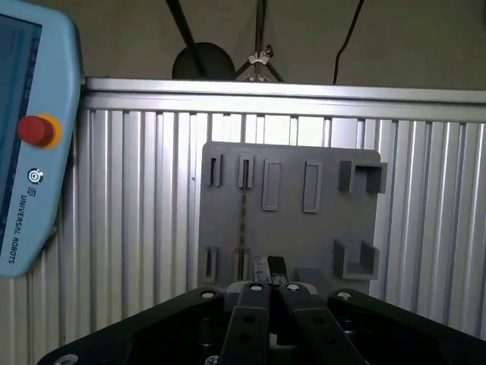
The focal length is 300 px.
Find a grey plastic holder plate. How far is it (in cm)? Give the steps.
Location: (311, 195)
Opposite edges: (200, 213), (374, 221)
Apparent size = √((374 - 200)² + (221 - 213)²) = 174 px
Physical size ≈ 20.5 cm
Depth = focal length × physical size / apparent size = 300 × 20.5 / 174 = 35.3 cm
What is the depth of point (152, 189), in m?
0.358
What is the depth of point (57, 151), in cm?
31.7
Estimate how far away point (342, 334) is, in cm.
8.2
